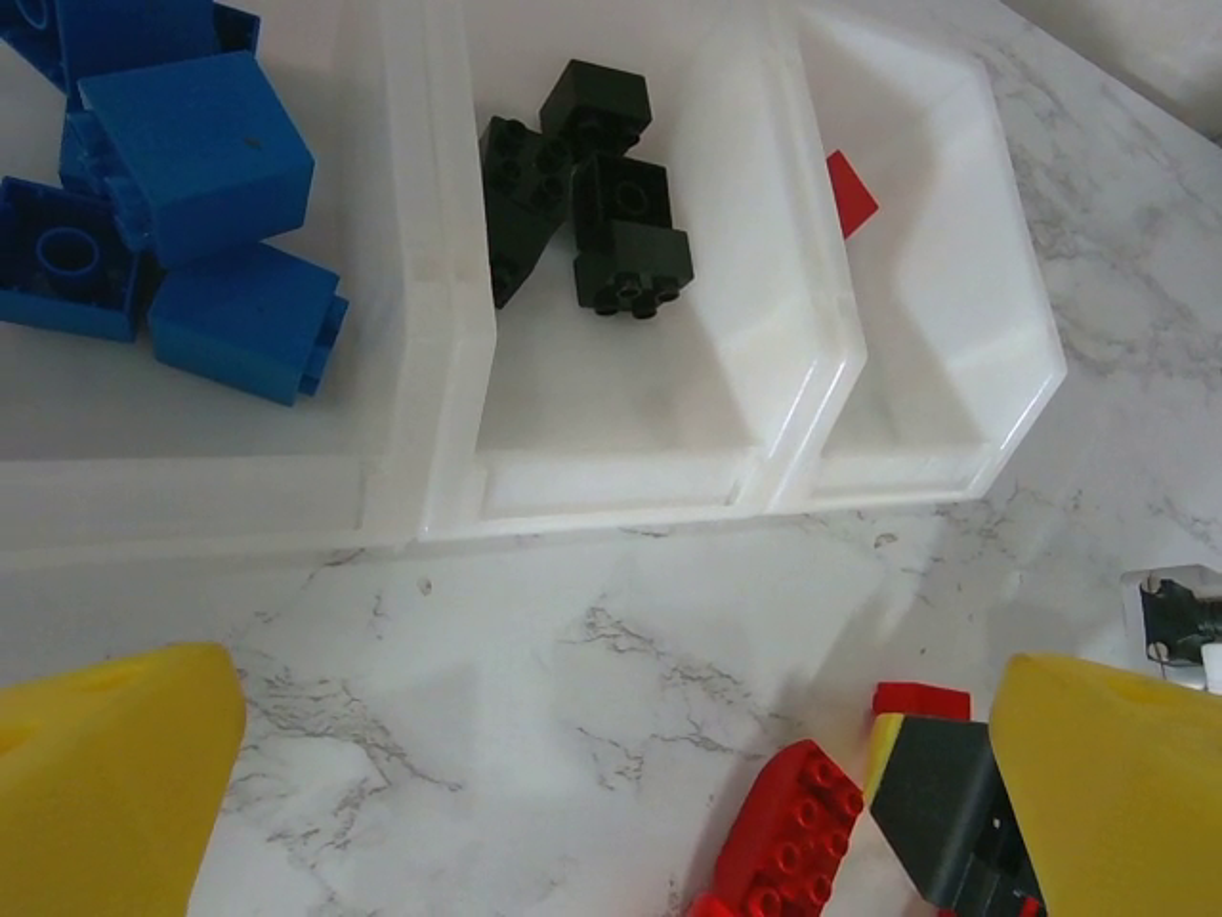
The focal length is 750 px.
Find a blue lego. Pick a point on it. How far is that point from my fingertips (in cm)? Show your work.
Where the fingertips would meet: at (615, 688), depth ≈ 9.5 cm
Blue lego: at (249, 316), depth ≈ 19.6 cm
Forward = object depth - fingertip depth = 19.6 - 9.5 = 10.1 cm
Right of the fingertips ≈ -9.6 cm
Down from the fingertips ≈ -6.6 cm
Straight-line distance = √(forward² + right² + down²) = √(10.1² + (-9.6)² + (-6.6)²) = 15.4 cm
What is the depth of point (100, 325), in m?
0.19
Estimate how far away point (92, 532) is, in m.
0.17
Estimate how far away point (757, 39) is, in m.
0.25
